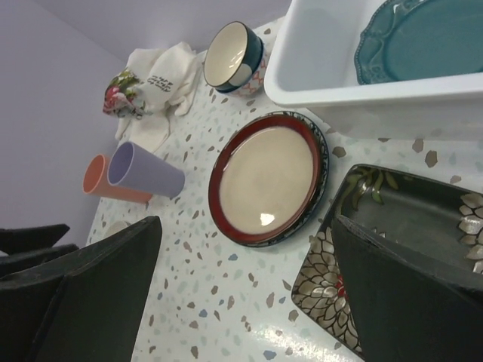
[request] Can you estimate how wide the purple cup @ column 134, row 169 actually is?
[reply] 0.070 m
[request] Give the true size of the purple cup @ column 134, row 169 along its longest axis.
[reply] 0.141 m
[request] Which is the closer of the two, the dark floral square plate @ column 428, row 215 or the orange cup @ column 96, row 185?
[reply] The dark floral square plate
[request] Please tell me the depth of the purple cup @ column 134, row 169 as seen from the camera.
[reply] 0.515 m
